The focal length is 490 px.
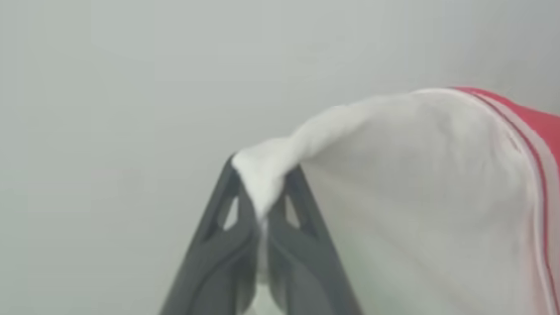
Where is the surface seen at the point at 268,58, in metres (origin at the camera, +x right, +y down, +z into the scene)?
(-0.013, -0.115, 0.553)

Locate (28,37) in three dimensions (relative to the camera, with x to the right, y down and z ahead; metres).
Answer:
(-0.254, -0.122, 0.479)

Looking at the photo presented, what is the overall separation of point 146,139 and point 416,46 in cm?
34.8

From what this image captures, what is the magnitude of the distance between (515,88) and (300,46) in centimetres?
32.1

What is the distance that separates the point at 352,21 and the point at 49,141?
367mm

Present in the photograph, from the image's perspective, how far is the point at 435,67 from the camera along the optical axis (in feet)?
2.019

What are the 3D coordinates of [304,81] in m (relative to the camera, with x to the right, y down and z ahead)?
(0.030, -0.091, 0.572)

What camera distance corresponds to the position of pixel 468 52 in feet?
2.046

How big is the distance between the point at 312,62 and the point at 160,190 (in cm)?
23.2

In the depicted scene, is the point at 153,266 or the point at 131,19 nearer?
the point at 131,19

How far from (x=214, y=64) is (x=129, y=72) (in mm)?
92

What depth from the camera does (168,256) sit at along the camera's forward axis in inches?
22.85

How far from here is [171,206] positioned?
567 mm

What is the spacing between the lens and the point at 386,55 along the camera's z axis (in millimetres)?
592

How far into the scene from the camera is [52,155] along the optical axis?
51.6 centimetres

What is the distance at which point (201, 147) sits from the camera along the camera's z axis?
559 mm

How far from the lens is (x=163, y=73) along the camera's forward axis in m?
0.525

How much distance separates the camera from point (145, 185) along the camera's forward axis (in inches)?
21.75

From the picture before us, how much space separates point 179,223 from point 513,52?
49.2 cm
